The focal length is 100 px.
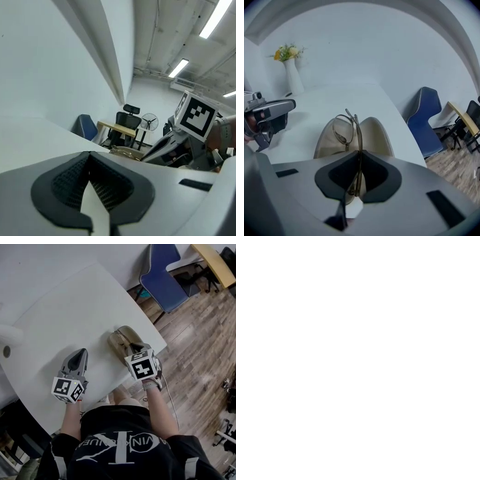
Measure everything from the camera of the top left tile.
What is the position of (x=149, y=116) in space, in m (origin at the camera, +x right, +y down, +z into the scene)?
(1.417, -0.072, 4.708)

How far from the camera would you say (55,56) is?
390 mm

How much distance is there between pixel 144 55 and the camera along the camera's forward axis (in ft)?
10.427

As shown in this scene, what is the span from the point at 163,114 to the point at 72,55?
4.892 meters

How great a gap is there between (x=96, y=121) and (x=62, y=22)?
1.320 m

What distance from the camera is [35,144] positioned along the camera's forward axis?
22.4 cm

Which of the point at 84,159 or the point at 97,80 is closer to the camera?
the point at 84,159

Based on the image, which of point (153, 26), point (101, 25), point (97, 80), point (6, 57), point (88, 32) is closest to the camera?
point (6, 57)

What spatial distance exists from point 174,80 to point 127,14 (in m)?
4.142

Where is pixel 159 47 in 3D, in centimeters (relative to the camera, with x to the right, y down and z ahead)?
(147.7, -216.7, 284.6)

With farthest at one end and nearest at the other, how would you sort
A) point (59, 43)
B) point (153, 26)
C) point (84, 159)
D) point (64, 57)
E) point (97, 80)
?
point (153, 26) → point (97, 80) → point (64, 57) → point (59, 43) → point (84, 159)

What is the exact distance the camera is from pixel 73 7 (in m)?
0.340

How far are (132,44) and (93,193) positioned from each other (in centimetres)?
262.6

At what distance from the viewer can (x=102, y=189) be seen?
92mm

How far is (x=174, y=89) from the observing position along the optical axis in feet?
15.627

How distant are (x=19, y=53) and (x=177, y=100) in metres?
5.628

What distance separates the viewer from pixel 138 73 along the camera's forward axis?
177.76 inches

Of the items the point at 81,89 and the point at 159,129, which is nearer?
the point at 81,89

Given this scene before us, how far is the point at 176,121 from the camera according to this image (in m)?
0.181

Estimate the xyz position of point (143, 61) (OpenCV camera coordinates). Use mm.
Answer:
(1073, -2094, 3605)

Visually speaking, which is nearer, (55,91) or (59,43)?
(59,43)

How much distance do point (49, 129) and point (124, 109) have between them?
6.140 feet

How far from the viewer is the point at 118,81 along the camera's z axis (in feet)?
5.784
